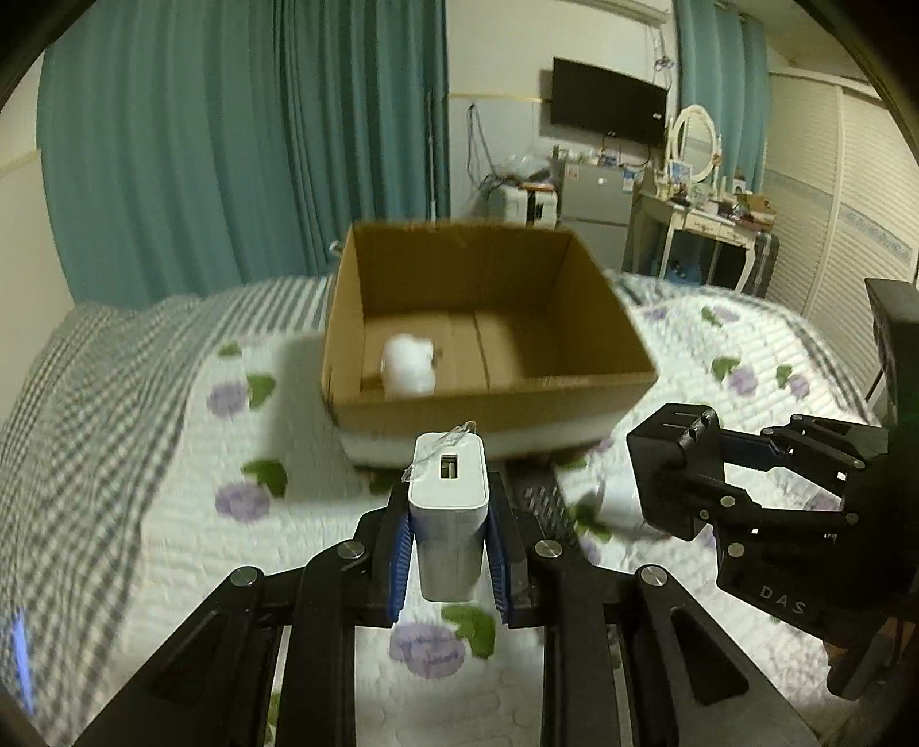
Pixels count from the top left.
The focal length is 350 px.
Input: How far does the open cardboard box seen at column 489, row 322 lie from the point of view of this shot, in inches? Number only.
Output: 14.8
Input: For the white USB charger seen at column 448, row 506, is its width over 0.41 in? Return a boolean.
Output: True
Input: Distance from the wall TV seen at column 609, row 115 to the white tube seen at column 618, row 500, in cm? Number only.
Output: 215.0
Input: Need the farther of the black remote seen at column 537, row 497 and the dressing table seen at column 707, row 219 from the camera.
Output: dressing table
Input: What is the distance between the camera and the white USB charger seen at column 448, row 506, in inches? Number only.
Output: 3.7
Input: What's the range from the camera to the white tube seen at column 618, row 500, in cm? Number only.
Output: 23.3
